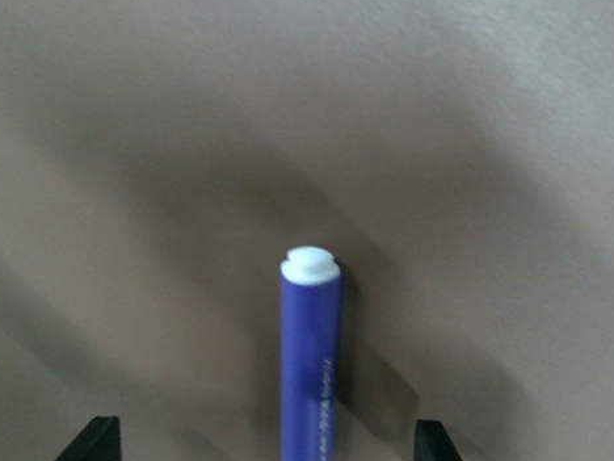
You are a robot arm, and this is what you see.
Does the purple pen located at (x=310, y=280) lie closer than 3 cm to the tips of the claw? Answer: No.
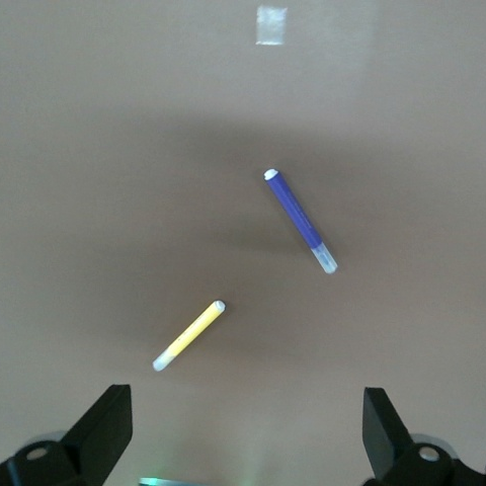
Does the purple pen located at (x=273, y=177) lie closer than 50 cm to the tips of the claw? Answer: Yes.
